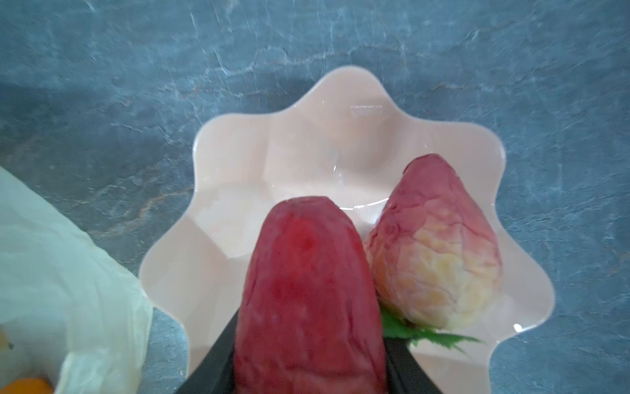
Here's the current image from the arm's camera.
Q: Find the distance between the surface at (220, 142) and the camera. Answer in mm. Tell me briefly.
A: It's roughly 147 mm from the lens.
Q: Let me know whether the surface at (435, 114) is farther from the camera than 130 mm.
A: Yes.
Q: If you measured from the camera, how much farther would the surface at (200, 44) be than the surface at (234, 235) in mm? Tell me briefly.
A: Just about 31 mm.
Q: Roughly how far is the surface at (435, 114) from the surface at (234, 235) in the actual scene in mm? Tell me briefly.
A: Looks like 209 mm.
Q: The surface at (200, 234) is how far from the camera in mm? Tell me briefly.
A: About 164 mm.
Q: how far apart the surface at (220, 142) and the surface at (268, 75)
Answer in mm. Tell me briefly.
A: approx 100 mm
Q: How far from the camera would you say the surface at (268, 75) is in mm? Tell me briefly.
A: Looks like 212 mm.
